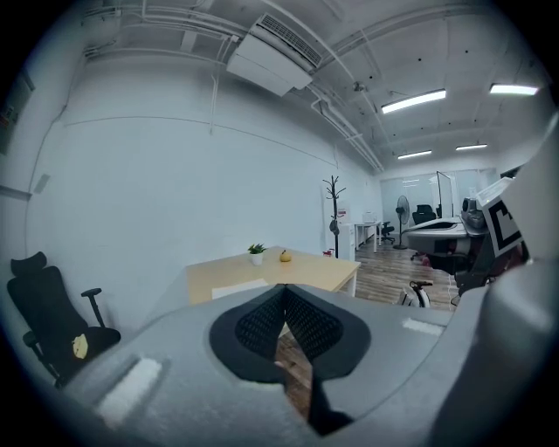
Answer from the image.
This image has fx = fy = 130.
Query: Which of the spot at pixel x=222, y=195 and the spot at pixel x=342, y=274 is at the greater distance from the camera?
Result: The spot at pixel x=222, y=195 is deeper.
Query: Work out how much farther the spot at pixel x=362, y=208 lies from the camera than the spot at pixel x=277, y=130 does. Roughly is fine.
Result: Approximately 2.1 m.
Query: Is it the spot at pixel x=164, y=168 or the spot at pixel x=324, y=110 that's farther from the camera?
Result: The spot at pixel x=324, y=110 is more distant.
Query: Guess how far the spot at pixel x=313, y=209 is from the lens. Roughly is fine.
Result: Its depth is about 2.1 m.
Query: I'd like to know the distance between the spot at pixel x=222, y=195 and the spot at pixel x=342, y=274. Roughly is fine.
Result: 1.2 m or so.
